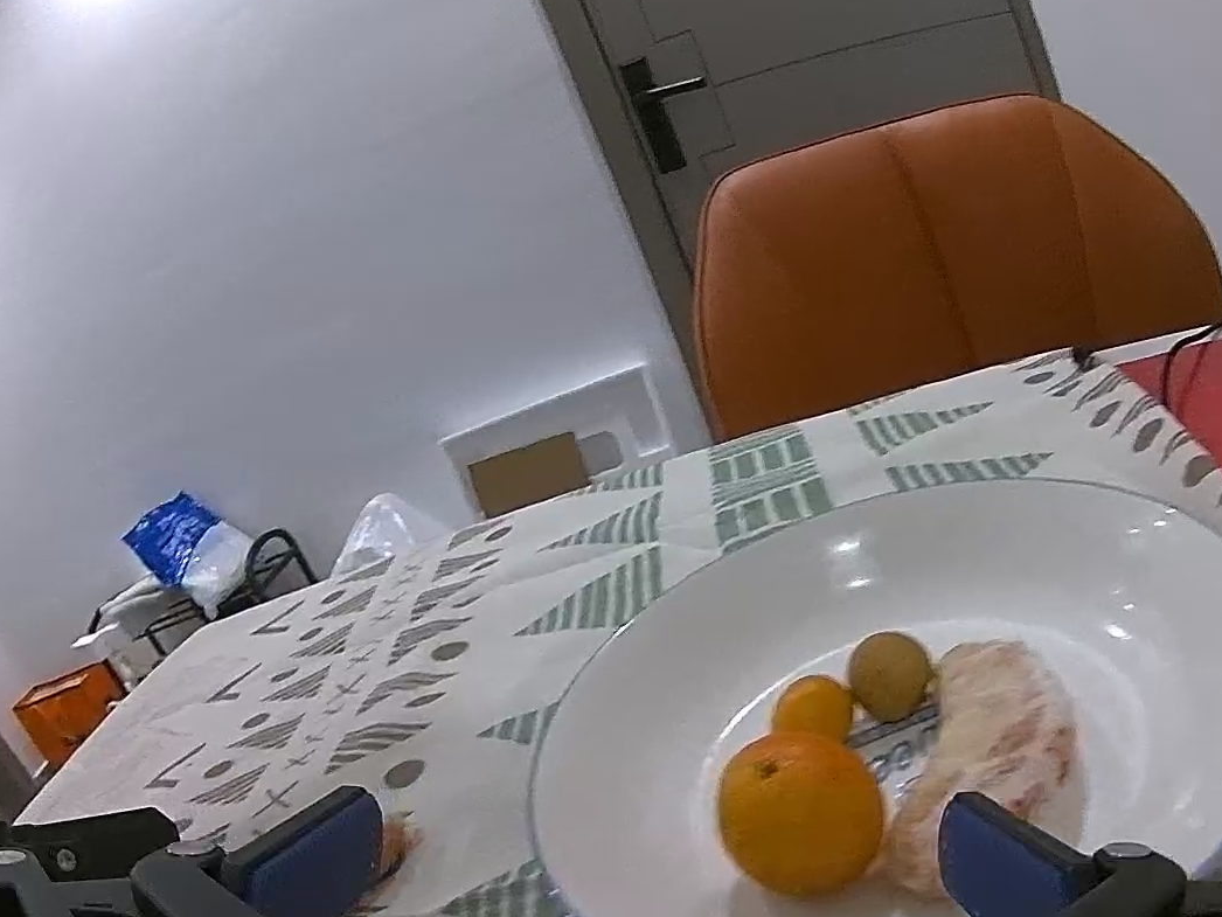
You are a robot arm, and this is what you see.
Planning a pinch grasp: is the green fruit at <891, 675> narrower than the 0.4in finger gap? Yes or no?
no
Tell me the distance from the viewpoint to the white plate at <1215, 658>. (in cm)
about 18.5cm
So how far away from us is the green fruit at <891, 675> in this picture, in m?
about 0.239m
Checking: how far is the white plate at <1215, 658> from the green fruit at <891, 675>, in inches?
about 3.6in
